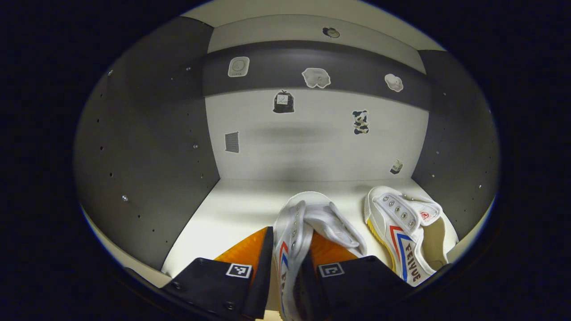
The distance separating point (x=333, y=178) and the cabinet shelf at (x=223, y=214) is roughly 0.237 m.
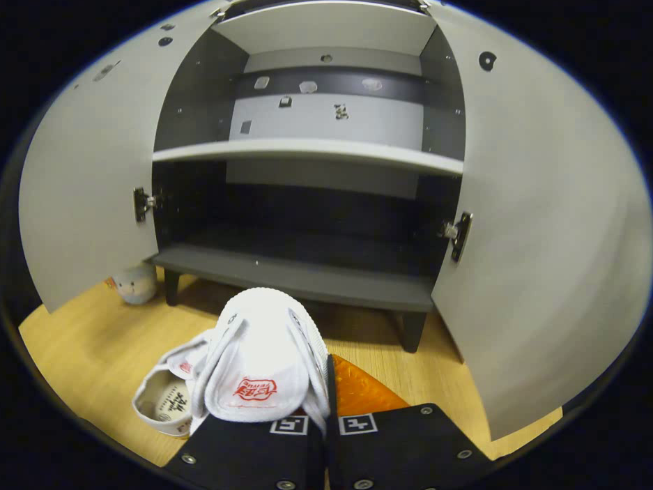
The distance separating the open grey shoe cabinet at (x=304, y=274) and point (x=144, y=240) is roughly 0.267 m.
